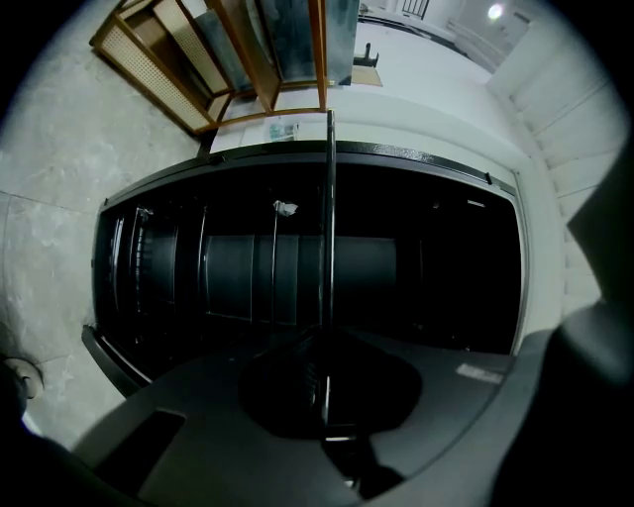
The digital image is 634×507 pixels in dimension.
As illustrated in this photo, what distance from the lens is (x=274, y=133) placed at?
60.4 centimetres

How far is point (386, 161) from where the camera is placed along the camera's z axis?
0.147 m

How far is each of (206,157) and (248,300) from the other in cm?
40.1

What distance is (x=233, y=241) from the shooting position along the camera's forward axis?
0.451 metres

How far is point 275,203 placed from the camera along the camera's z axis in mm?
225

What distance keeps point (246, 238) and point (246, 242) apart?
1.3cm

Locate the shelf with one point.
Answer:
[329,218]

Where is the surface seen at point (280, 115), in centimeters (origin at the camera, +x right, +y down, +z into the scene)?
(-16.6, -60.6, 51.0)

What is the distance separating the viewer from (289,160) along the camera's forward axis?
0.150 metres

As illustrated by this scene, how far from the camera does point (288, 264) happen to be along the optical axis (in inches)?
17.21

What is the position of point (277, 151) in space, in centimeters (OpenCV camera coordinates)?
(-4.7, -11.8, 15.1)

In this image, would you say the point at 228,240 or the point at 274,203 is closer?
the point at 274,203

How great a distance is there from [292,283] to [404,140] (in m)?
1.052

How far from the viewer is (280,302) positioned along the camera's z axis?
428 mm

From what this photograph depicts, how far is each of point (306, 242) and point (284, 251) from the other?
0.232 ft

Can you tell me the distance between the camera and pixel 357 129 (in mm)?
741

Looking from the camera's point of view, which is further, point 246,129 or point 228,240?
point 246,129

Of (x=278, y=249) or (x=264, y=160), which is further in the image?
(x=278, y=249)
